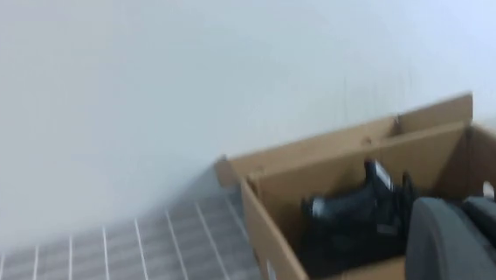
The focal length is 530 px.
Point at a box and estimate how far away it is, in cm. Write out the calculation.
Location: (457, 109)
Endpoints: (216, 174), (471, 107)
Span in pixels = sqrt((471 - 216)^2 + (174 - 107)^2) = 264 px
True span: about 38.4 cm
Depth = focal length * true span / span in pixels = 530 * 38.4 / 264 = 77.1 cm
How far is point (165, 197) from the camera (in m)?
0.843
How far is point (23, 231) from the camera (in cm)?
79.4
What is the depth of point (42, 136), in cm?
75.1
